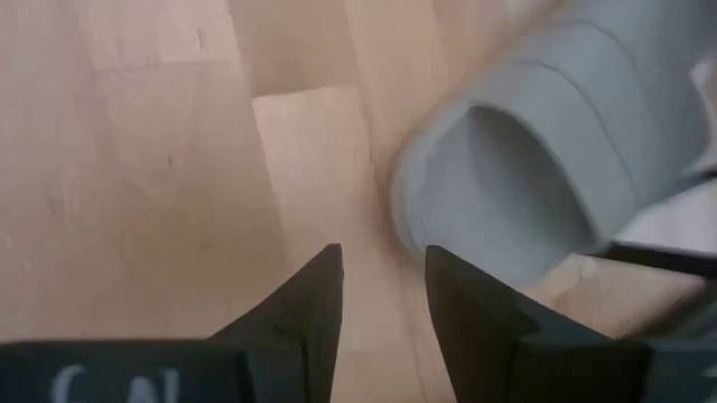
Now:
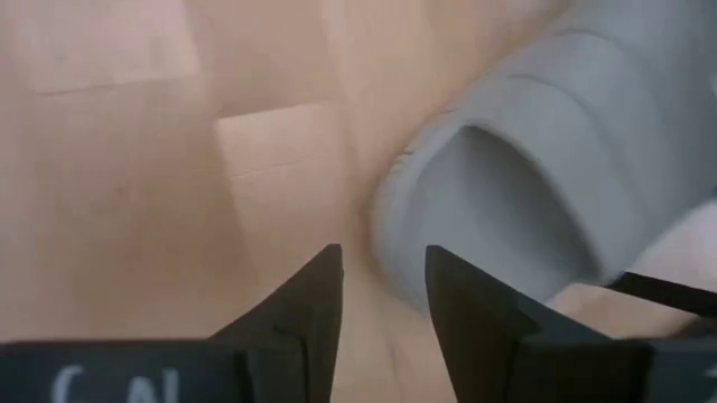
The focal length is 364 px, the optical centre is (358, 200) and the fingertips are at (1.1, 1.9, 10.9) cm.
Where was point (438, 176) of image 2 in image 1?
[450, 152]
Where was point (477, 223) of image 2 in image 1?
[486, 196]
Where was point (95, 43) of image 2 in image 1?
[149, 27]
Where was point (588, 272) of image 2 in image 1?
[586, 244]
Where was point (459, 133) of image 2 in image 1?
[469, 113]
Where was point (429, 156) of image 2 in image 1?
[442, 133]
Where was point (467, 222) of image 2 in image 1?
[477, 196]
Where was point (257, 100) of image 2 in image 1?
[288, 81]
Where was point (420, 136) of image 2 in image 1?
[432, 117]
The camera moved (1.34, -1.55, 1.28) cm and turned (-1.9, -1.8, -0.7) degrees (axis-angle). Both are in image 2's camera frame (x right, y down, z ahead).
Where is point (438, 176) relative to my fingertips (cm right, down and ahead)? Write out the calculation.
In image 1: (450, 152)
Lens distortion: small
Corrected for the turn = (450, 152) rotated by (1.9, 1.8, 0.7) degrees = (463, 140)
Disparity in y = 140 - 176 = -36 px
Pixels from centre = 140 - 200 = -60 px
Depth = (focal length * move down - pixels from centre * move ahead) / disparity = (364 * (-1.55) - (-60) * 1.28) / (-36) = (-564.2 - (-76.8)) / (-36) = -487.4 / (-36) = 13.5 cm
Right of the camera = (x - centre x) * depth / focal length = (438 - 358) * 13.5 / 364 = 3.0 cm
Down from the camera = (y - centre y) * depth / focal length = (176 - 200) * 13.5 / 364 = -0.9 cm
Offset = (right, down, depth) - fingertips = (3.0, -0.9, 13.5) - (1.1, 1.9, 10.9) = (1.9, -2.8, 2.6) cm
Would closing now pinch that exact spot? no
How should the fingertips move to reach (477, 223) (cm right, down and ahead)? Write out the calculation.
In image 1: (486, 196)
Lens distortion: small
Corrected for the turn = (486, 196) rotated by (1.9, 1.8, 0.7) degrees = (499, 185)
Disparity in y = 185 - 223 = -38 px
Pixels from centre = 185 - 200 = -15 px
Depth = (focal length * move down - pixels from centre * move ahead) / disparity = (364 * (-1.55) - (-15) * 1.28) / (-38) = (-564.2 - (-19.2)) / (-38) = -545 / (-38) = 14.3 cm
Right of the camera = (x - centre x) * depth / focal length = (477 - 358) * 14.3 / 364 = 4.7 cm
Down from the camera = (y - centre y) * depth / focal length = (223 - 200) * 14.3 / 364 = 0.9 cm
Offset = (right, down, depth) - fingertips = (4.7, 0.9, 14.3) - (1.1, 1.9, 10.9) = (3.6, -1.0, 3.4) cm
Would closing now pinch that exact spot? no
